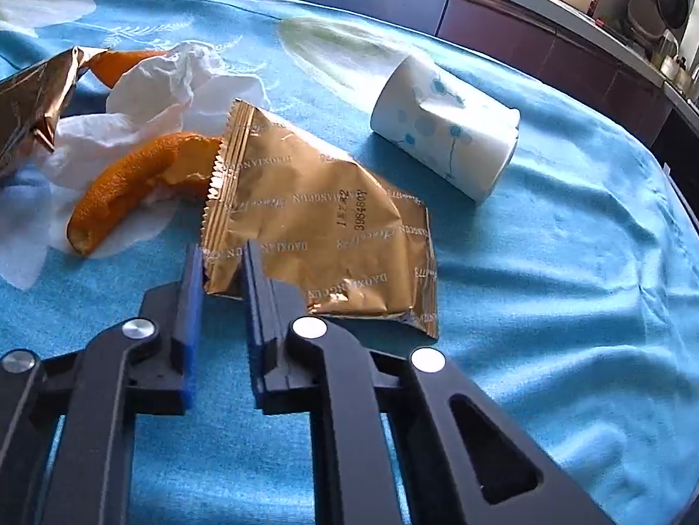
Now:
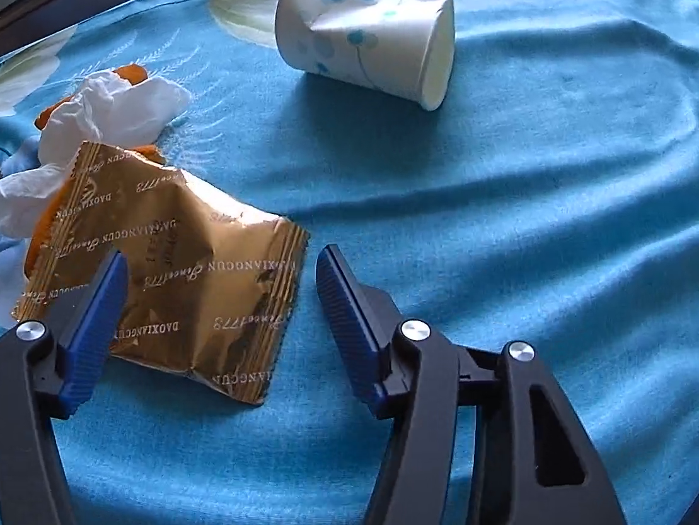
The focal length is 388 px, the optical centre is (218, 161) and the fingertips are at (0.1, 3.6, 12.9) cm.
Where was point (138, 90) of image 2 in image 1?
[232, 81]
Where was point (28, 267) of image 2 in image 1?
[77, 221]
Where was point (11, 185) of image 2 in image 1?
[72, 125]
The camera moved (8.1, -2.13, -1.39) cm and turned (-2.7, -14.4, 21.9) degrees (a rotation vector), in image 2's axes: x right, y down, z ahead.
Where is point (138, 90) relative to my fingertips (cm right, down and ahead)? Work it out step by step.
Match in image 1: (232, 81)
Lens distortion: small
Corrected for the turn = (232, 81) rotated by (2.7, 14.4, -21.9) degrees = (294, 41)
Parallax in x = 294 - 138 = 156 px
Pixels from centre = 294 - 218 = 76 px
Depth = (focal length * move right - pixels from centre * move ahead) / parallax = (388 * 8.1 - 76 * (-1.39)) / 156 = (3142.8 - (-105.64)) / 156 = 3248.44 / 156 = 20.8 cm
Right of the camera = (x - centre x) * depth / focal length = (138 - 218) * 20.8 / 388 = -4.3 cm
Down from the camera = (y - centre y) * depth / focal length = (90 - 161) * 20.8 / 388 = -3.8 cm
Offset = (right, down, depth) - fingertips = (-4.3, -3.8, 20.8) - (0.1, 3.6, 12.9) = (-4.4, -7.4, 7.9) cm
If I closed now, would that point be between the fingertips? no
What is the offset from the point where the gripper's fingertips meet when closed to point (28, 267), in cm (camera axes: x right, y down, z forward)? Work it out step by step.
Match in image 1: (77, 221)
Lens distortion: too large to triangulate
Estimated depth ~ 15.9 cm
Right of the camera ~ -8.8 cm
Down from the camera ~ 4.9 cm
Offset = (right, down, depth) - fingertips = (-8.8, 4.9, 15.9) - (0.1, 3.6, 12.9) = (-8.9, 1.3, 3.0) cm
If I closed now, would that point be between the fingertips? no
